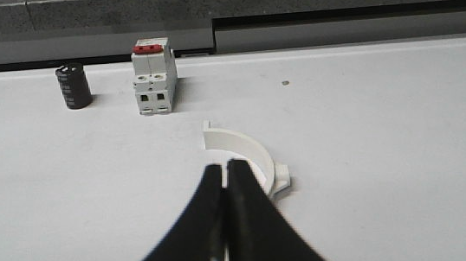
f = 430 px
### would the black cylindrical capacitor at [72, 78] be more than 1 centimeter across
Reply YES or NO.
YES

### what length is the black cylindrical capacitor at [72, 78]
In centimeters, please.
5.2 centimeters

